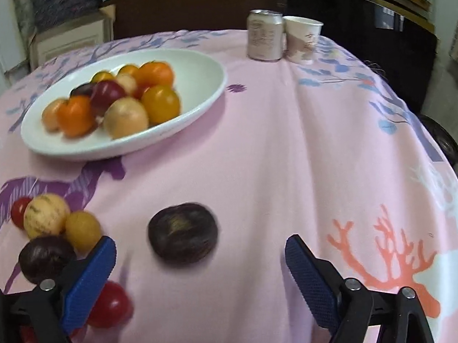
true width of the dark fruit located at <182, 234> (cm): 4
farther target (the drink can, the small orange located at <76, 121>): drink can
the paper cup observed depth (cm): 30
